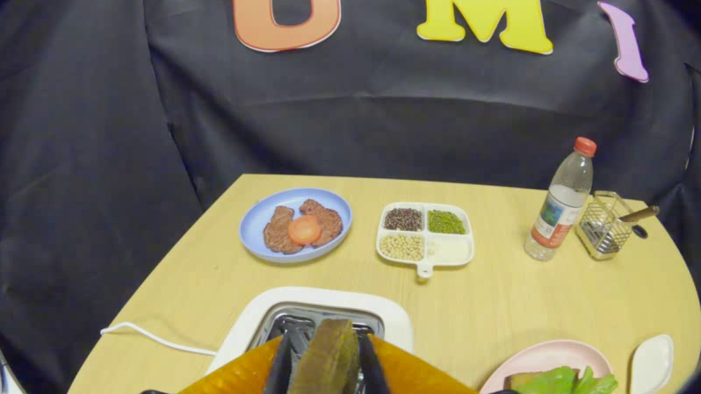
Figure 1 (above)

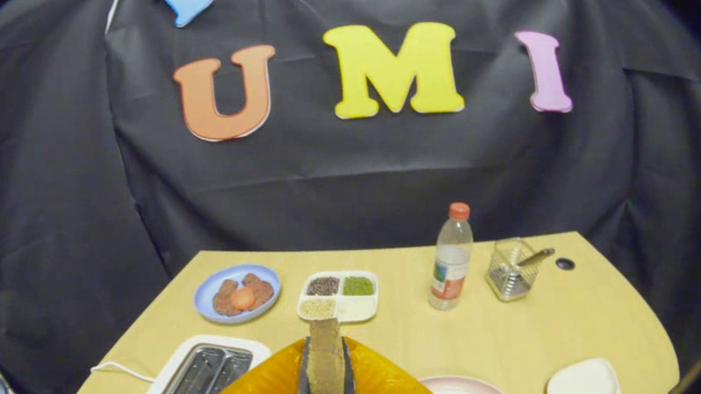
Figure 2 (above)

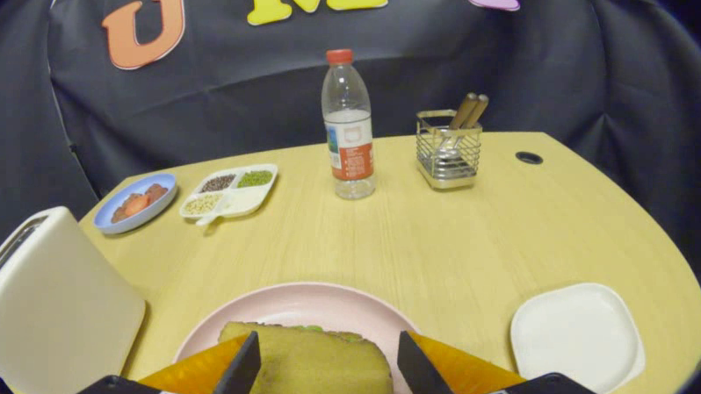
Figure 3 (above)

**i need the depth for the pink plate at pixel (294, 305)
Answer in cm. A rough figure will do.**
23

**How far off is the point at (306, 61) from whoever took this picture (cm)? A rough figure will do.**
62

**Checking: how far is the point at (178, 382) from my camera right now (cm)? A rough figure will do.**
7

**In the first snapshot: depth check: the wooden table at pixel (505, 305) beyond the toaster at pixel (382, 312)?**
Yep

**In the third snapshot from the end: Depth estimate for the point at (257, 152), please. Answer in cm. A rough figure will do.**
74

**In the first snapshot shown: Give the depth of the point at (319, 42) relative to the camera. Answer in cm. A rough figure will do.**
58

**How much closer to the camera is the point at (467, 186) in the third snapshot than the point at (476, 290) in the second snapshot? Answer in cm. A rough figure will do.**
11

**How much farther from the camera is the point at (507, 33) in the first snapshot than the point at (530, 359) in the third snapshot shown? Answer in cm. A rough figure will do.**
34

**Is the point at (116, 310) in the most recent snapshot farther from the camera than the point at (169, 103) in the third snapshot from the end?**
Nope

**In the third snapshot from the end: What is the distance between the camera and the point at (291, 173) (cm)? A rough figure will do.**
77

